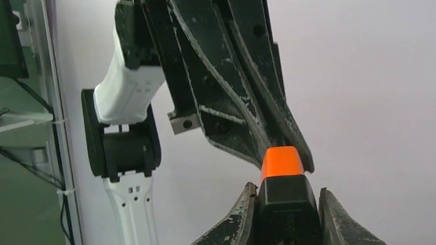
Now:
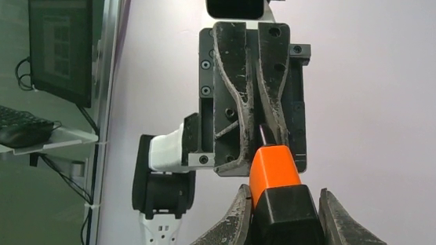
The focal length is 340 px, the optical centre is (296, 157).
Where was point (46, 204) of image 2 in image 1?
[27, 207]
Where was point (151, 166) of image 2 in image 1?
[100, 117]
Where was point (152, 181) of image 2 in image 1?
[108, 139]
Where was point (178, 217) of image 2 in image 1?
[148, 174]
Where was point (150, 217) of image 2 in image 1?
[116, 180]
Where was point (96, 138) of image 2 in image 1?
[50, 117]
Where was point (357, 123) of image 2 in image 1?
[330, 53]
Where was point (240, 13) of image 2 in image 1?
moved
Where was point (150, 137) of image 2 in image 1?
[92, 90]
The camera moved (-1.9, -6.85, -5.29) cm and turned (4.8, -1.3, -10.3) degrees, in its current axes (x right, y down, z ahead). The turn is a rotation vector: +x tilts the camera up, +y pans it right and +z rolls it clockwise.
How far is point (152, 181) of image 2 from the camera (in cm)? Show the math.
In image 1: (108, 139)
Lens distortion: small
Without the rotation = (108, 139) rotated by (-4.8, 1.3, 10.3) degrees = (122, 135)
Shift in y = 135 − 181 = -46 px
Pixels from centre = 135 − 157 = -22 px
Depth = (focal length × move down − pixels from centre × move ahead) ÷ shift = (340 × (-6.85) − (-22) × (-5.29)) ÷ (-46) = (-2329 − 116.38) ÷ (-46) = -2445.38 ÷ (-46) = 53.2 cm
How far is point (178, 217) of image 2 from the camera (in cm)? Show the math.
In image 1: (148, 174)
Lens distortion: small
Without the rotation = (148, 174) rotated by (-4.8, 1.3, 10.3) degrees = (153, 176)
Shift in y = 176 − 217 = -41 px
Pixels from centre = 176 − 157 = 19 px
Depth = (focal length × move down − pixels from centre × move ahead) ÷ shift = (340 × (-6.85) − 19 × (-5.29)) ÷ (-41) = (-2329 − (-100.51)) ÷ (-41) = -2228.49 ÷ (-41) = 54.4 cm
